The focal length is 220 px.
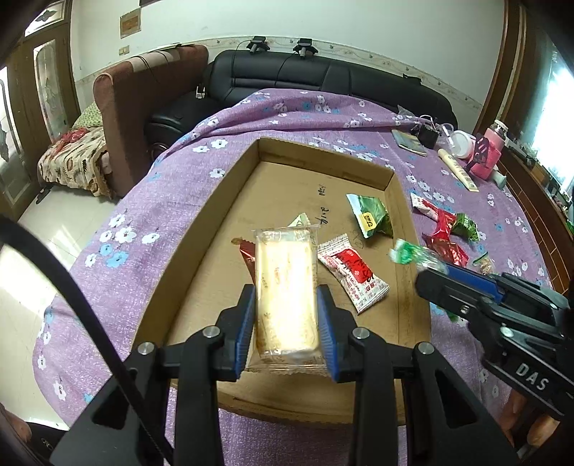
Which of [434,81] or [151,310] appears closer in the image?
[151,310]

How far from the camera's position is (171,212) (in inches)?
8.86

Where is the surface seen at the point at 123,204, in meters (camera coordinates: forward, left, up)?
(0.226, 0.207, 0.041)

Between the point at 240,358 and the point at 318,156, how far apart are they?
276 millimetres

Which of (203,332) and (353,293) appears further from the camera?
(353,293)

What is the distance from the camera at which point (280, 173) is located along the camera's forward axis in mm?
294

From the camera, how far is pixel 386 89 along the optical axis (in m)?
1.110

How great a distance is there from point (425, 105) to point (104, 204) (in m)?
2.416

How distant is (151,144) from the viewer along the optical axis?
108.6 cm

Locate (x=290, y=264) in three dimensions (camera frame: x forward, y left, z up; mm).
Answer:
(122, -3, -16)

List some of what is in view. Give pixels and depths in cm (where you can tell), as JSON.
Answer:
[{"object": "cardboard tray", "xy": [201, 229], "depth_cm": 19.1}, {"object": "green packet", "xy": [371, 215], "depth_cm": 21.5}, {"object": "clear wrapper", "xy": [286, 287]}, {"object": "dark red packet", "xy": [248, 253]}]

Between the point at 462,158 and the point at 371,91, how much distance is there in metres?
0.989

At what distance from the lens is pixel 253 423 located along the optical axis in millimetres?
111

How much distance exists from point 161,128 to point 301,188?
1.159 m

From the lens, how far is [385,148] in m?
0.407

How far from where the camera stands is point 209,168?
28.0 centimetres

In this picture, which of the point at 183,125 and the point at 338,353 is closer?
the point at 338,353

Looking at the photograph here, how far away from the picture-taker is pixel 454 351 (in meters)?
0.153
